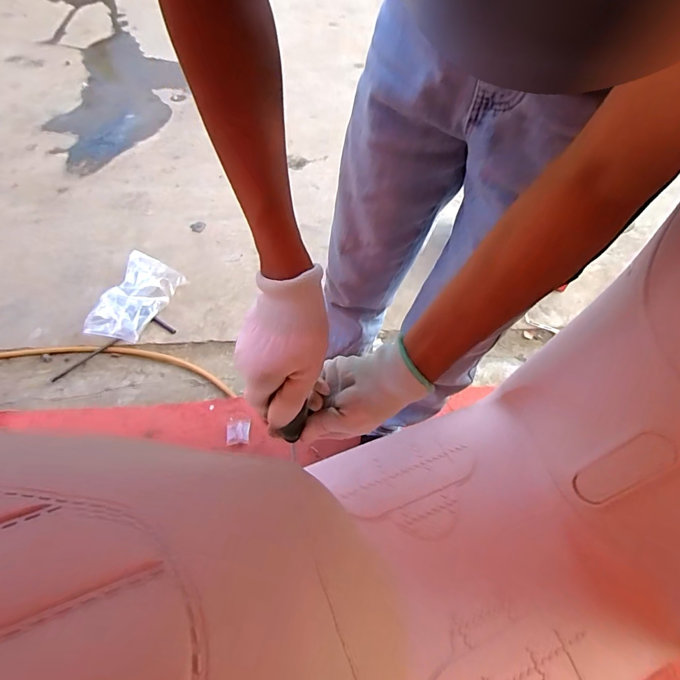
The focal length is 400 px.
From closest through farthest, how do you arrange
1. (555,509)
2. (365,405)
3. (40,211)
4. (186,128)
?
(365,405) → (555,509) → (40,211) → (186,128)

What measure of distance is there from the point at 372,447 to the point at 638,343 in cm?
34.4

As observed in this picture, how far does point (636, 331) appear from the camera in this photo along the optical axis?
1.458ft

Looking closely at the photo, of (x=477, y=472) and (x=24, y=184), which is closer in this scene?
(x=477, y=472)

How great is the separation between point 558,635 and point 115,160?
2.05 m

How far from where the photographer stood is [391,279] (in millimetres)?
617

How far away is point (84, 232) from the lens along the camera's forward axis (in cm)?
141.2

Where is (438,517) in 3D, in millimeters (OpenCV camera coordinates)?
(122, 222, 500)

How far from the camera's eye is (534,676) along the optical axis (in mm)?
410

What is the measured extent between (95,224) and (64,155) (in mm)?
473

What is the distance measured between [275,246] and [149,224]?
1.38m

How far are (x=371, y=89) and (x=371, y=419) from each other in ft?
1.11

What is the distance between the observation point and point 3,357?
3.604 ft

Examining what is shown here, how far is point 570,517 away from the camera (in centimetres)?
50.1

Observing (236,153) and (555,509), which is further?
(555,509)

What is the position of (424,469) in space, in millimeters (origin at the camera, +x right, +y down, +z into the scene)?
(114, 176, 543)

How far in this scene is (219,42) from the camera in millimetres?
241

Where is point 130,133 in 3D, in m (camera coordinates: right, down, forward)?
(-0.963, -0.950, 1.845)

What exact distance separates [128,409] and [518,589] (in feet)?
2.99

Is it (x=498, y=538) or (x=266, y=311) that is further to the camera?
(x=498, y=538)

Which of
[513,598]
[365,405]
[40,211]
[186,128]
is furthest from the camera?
[186,128]

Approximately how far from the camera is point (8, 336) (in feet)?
3.71

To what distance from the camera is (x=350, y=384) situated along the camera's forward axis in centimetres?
37.9
